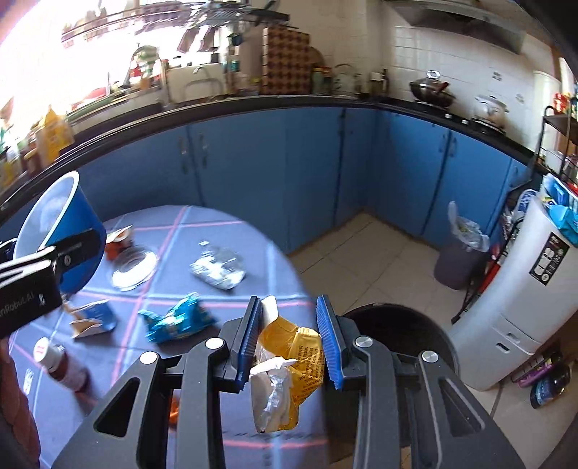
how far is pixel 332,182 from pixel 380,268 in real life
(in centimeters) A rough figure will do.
52cm
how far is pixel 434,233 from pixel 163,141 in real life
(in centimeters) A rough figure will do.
142cm
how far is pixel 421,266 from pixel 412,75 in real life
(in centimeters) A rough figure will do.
142cm
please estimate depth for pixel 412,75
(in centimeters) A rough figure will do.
111cm
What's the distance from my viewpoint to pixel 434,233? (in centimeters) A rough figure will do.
116cm
